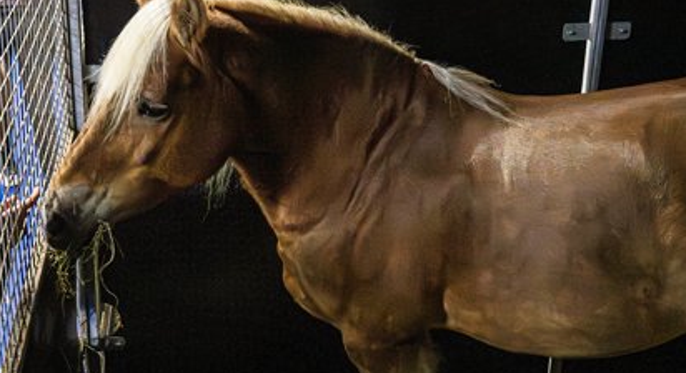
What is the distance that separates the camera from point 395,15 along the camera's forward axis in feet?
8.30

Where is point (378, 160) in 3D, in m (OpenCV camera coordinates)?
(0.07, -0.05, 2.11)

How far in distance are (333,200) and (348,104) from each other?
0.20 meters

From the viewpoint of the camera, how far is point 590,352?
7.15 feet

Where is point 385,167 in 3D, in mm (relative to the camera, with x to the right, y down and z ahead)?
(82, -38, 2113)

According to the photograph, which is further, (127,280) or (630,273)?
(127,280)

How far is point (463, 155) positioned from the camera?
2099 mm

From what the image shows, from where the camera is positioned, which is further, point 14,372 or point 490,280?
point 490,280

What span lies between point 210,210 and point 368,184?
64 cm

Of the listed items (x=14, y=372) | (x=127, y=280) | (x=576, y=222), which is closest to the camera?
(x=14, y=372)

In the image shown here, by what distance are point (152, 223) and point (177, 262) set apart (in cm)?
13

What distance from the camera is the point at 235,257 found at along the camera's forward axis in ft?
8.81

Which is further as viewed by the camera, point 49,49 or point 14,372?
point 49,49

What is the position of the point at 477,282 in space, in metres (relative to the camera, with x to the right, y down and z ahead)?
(0.26, 0.19, 2.12)

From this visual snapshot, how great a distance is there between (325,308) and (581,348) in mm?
524

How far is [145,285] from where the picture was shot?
2691 millimetres

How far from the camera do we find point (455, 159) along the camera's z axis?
210cm

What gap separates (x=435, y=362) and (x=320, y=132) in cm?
57

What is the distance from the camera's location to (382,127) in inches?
83.5

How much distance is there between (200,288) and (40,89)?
0.79m

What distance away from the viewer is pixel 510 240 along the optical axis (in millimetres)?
2070

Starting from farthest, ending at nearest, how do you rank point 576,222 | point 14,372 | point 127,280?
point 127,280 > point 576,222 > point 14,372

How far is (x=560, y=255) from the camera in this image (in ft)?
6.72
